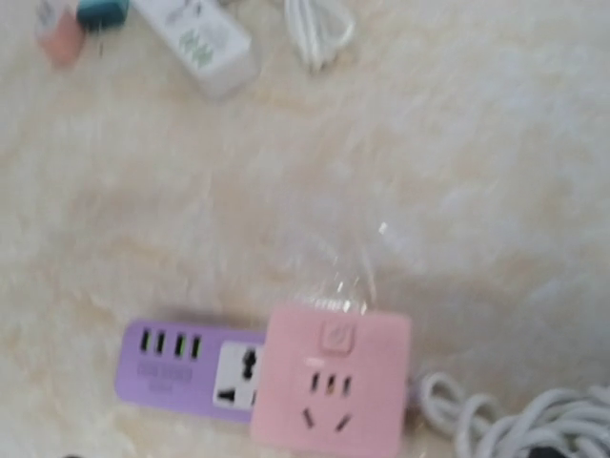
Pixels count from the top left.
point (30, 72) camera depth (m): 0.419
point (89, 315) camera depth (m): 0.313
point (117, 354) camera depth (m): 0.299
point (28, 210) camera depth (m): 0.355
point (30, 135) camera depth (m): 0.386
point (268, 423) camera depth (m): 0.183
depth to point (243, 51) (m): 0.344
